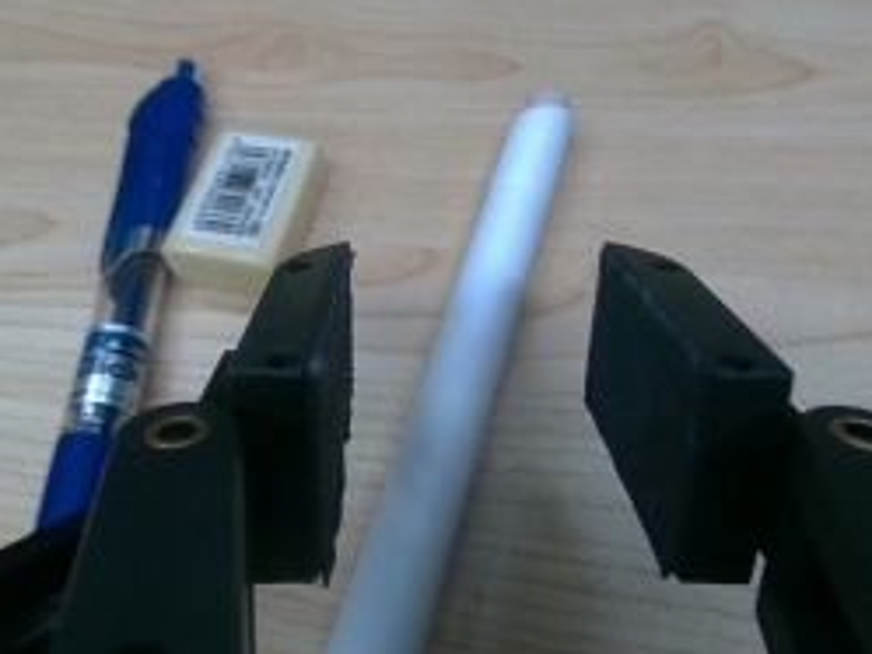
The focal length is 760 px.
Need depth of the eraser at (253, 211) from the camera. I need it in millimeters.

145 mm

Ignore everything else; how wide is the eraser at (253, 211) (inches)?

1.0 in

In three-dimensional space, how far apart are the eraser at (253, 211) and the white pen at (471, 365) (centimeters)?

5.1 cm

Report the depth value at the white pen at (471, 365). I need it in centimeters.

12.8 cm

